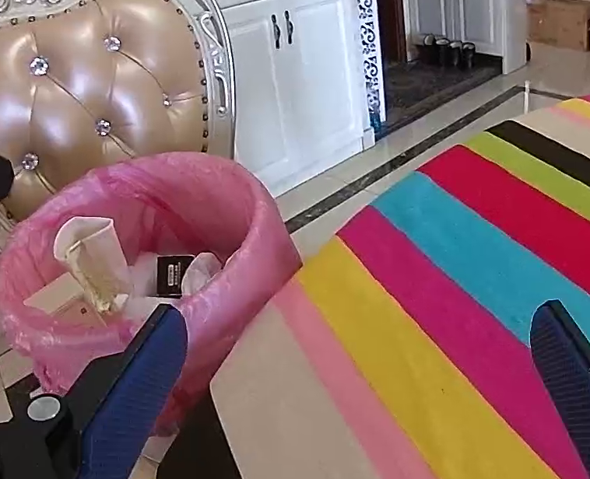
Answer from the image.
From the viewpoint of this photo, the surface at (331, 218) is 6 ft away.
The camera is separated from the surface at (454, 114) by 8 ft.
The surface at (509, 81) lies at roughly 9 ft from the camera.
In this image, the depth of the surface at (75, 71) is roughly 2 ft.
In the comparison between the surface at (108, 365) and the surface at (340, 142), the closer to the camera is the surface at (108, 365).
